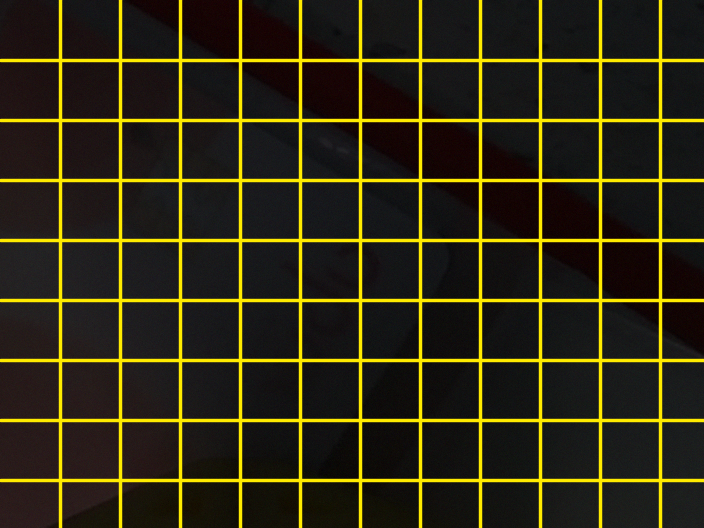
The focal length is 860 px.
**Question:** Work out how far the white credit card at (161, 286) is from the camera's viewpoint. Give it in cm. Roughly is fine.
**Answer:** About 10cm

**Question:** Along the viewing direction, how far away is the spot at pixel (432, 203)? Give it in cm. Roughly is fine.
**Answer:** About 9cm

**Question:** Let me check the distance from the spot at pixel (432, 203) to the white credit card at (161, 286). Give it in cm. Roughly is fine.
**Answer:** About 3cm

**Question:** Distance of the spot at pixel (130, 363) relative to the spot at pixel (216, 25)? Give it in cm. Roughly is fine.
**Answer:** About 4cm

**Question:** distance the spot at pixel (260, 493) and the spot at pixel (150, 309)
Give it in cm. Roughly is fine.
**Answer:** About 3cm

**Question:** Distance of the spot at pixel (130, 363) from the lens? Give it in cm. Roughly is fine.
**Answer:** About 10cm

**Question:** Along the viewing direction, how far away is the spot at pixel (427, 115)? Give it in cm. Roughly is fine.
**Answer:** About 9cm

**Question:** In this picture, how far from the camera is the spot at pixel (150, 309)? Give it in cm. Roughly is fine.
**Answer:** About 10cm

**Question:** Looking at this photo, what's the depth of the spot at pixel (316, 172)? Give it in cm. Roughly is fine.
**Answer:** About 9cm

